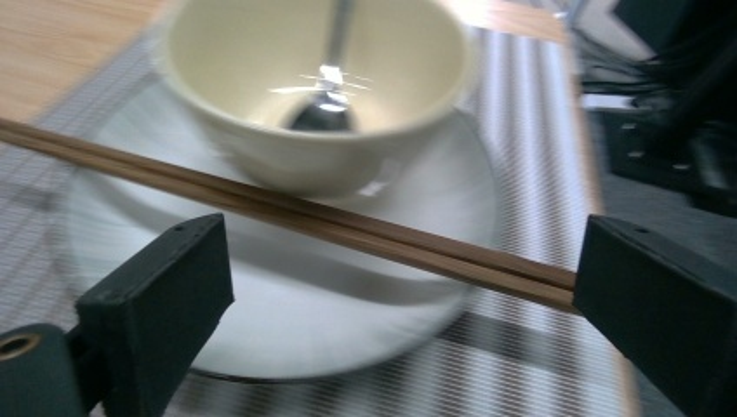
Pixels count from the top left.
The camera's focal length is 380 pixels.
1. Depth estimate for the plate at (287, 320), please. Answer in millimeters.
144 mm.
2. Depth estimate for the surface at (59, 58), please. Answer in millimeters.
233 mm.
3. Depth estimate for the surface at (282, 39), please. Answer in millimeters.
189 mm.
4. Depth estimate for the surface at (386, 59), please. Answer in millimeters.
192 mm.
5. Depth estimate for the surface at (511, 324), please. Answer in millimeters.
162 mm.
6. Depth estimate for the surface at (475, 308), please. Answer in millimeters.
164 mm.
